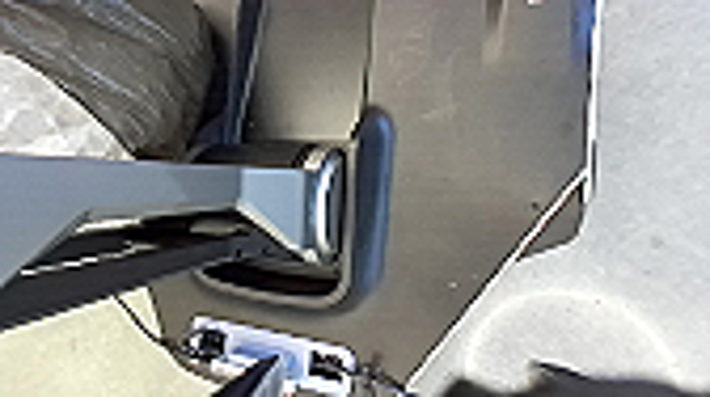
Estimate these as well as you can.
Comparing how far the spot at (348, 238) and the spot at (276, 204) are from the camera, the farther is the spot at (348, 238).
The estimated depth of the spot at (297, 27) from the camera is 49cm.
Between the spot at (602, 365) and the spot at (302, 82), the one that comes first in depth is the spot at (302, 82).
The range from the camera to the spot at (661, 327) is 59cm.
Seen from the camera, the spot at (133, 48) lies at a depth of 33cm.
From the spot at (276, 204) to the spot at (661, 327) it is 64cm.
